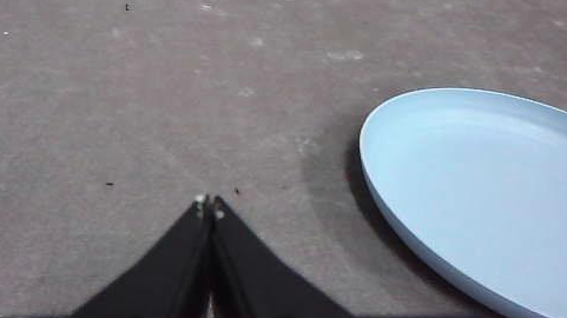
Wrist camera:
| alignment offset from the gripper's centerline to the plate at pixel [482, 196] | Right by 16.4 centimetres, then down by 9.2 centimetres. |
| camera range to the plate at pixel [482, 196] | 32.4 centimetres. |
